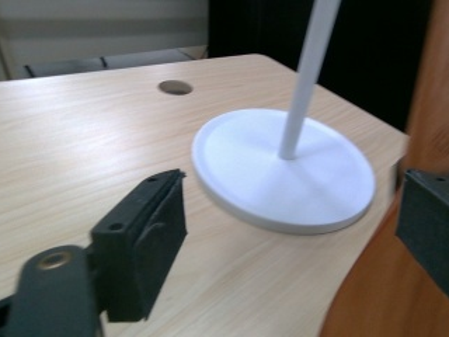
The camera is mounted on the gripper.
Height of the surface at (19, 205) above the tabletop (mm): 0
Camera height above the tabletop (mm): 211
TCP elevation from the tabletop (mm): 137
